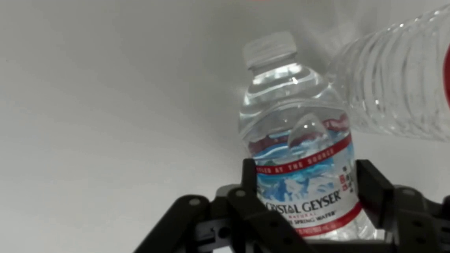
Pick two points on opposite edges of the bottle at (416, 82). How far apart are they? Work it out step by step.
Real size: about 5.6 cm
Edges: (416, 18), (416, 138)
Size in pixels = 138 - 18 = 120 px
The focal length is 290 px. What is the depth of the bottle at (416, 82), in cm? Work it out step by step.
Distance from the camera = focal length * real size / size in pixels = 290 * 5.6 / 120 = 13.5 cm
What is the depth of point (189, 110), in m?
0.182
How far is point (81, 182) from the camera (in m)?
0.171
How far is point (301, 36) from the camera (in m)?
0.196
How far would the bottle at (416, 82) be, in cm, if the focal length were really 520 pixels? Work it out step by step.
Distance from the camera = focal length * real size / size in pixels = 520 * 5.6 / 120 = 24.3 cm
